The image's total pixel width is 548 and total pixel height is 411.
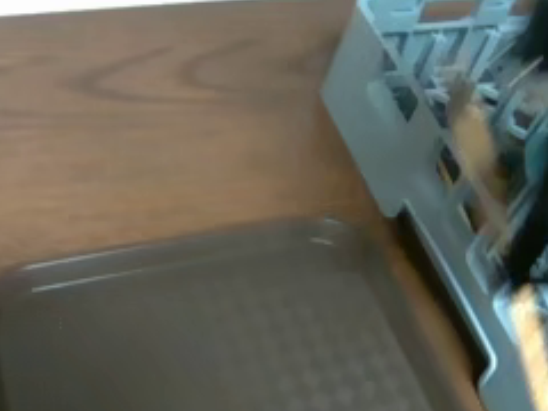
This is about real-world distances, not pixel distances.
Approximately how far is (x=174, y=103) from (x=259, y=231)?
15.4 centimetres

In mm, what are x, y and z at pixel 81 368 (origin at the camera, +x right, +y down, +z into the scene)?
(-126, 107, 470)

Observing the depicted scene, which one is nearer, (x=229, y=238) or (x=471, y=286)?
(x=471, y=286)

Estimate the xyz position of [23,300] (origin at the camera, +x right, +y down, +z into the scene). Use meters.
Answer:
(-0.172, 0.065, 0.494)

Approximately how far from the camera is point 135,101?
0.644m

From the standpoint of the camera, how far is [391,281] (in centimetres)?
56.5

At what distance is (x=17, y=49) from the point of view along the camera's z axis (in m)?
0.657

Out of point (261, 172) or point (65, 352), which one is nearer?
point (65, 352)

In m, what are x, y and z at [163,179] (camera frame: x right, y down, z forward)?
(-0.089, -0.020, 0.592)

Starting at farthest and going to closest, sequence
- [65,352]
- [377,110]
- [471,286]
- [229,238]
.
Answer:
[377,110], [229,238], [471,286], [65,352]

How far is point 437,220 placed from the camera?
554 millimetres

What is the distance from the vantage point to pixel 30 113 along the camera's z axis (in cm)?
61.0

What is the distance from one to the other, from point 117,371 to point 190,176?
0.605ft

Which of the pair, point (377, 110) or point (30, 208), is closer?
point (30, 208)

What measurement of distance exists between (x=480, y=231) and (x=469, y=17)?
0.259m

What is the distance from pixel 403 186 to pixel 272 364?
18.1cm

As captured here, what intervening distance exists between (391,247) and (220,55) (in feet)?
0.817

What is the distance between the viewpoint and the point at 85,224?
548 mm

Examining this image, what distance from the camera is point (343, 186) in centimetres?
62.7

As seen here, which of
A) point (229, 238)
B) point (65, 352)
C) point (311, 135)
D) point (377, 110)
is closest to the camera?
point (65, 352)

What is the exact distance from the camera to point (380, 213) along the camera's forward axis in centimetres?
61.5

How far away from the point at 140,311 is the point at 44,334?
0.067 m

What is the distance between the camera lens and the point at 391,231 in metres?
0.603
